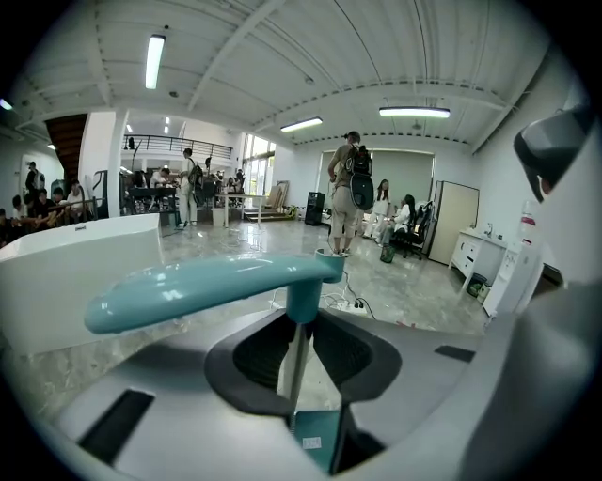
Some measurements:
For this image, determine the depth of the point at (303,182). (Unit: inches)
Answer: 206 in
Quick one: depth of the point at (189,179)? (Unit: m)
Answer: 2.50 m
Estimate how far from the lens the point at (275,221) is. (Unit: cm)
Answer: 463 cm
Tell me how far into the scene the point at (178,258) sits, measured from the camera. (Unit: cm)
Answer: 141 cm
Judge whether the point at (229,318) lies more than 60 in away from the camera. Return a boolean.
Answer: false
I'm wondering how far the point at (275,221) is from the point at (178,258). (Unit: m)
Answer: 3.39 m
